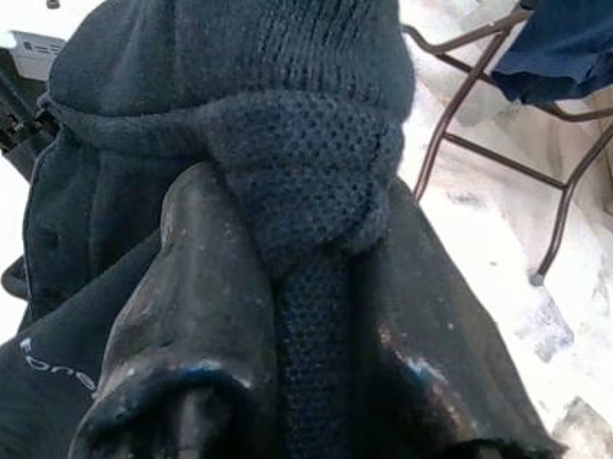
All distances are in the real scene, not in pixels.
Please give distance of pixel (571,28) from pixel (331,423). Roughly is fine. Don't use digits.
Seventy-one centimetres.

Pixel (416,210) and pixel (251,190): distance? Roughly is fine. Don't use digits.
Two centimetres.

which one closer to camera, pixel (331,423) or pixel (571,28)?
Pixel (331,423).

I'd like the distance from the camera to pixel (339,332). Roughly is fine. Don't use digits.
Six centimetres.

need distance pixel (299,254) to pixel (339,332)
Roughly is fine. Don't use digits.
One centimetre.

From where this photo was taken, how far away is pixel (251,190)? Roughly is fine. Don't use digits.
Seven centimetres.

Are the camera and pixel (416,210) less than 10 centimetres apart?
Yes.

